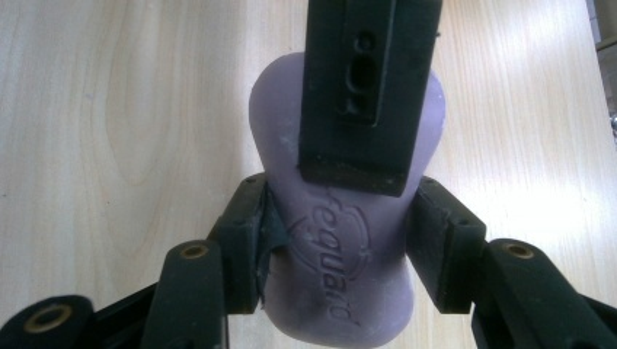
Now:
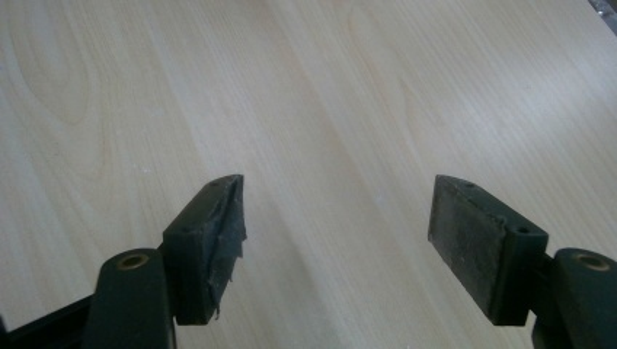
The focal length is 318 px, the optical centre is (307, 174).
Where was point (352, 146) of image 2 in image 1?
hidden
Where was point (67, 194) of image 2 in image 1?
[96, 257]
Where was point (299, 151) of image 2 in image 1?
hidden
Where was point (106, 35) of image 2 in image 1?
[197, 81]
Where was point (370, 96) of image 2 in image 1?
hidden
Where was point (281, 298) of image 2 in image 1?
out of view
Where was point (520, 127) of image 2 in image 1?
hidden
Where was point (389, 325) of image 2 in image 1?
out of view
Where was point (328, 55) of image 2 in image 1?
hidden
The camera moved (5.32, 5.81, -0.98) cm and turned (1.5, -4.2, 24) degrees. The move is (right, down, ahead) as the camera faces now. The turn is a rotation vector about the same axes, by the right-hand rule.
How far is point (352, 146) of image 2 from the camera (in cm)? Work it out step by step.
Match in image 1: hidden, so can't triangulate
Estimated depth ≈ 19.7 cm
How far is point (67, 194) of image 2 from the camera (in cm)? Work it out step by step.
Match in image 1: (96, 257)
Lens distortion: small
Corrected for the turn = (96, 257) rotated by (-1.5, 4.2, -24) degrees = (177, 334)
Shift in y = 334 − 194 = 140 px
Pixels from centre = 334 − 174 = 160 px
Depth = (focal length × move down − pixels from centre × move ahead) ÷ shift = (318 × 5.81 − 160 × (-0.98)) ÷ 140 = (1847.58 − (-156.8)) ÷ 140 = 2004.38 ÷ 140 = 14.3 cm
